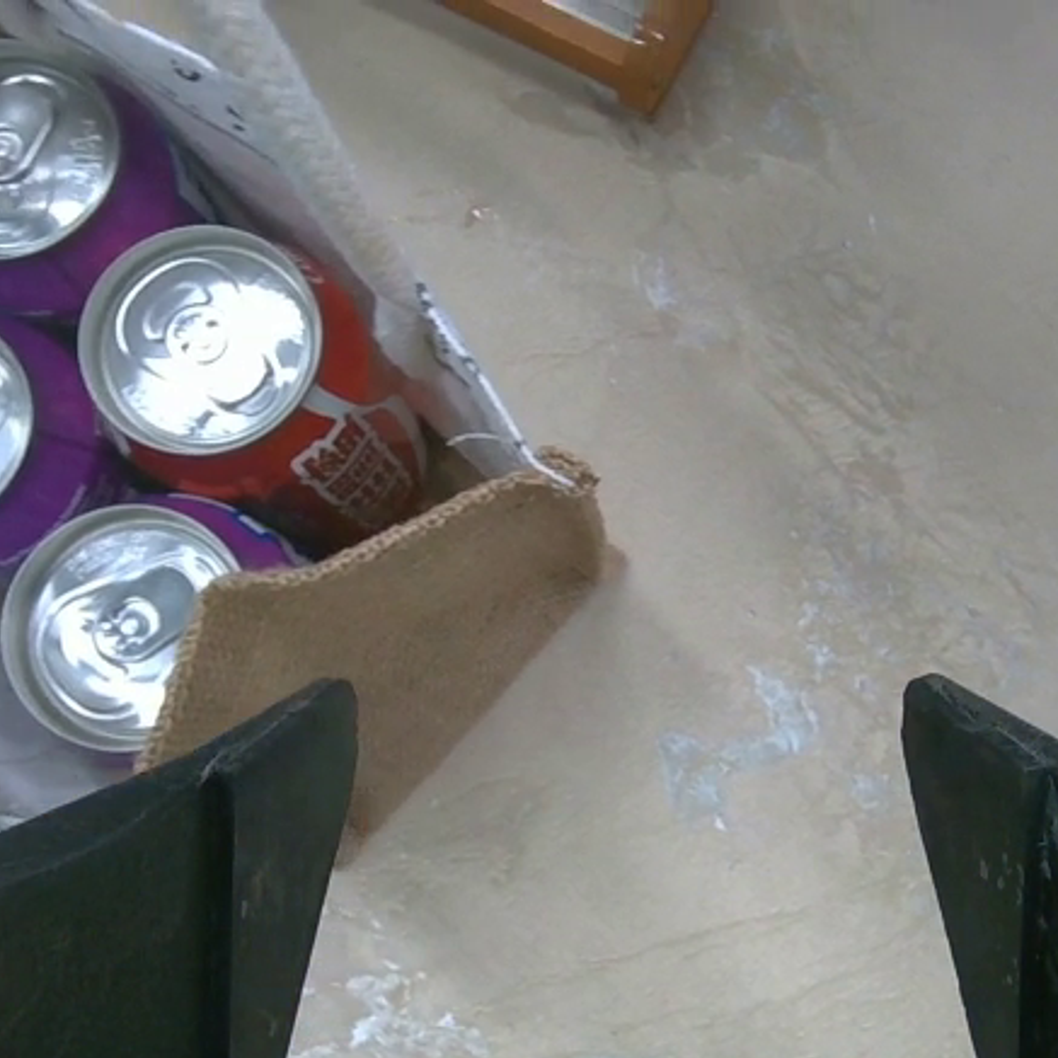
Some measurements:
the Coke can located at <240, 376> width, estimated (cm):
6.0
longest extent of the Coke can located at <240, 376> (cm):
10.3
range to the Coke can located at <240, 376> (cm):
21.3
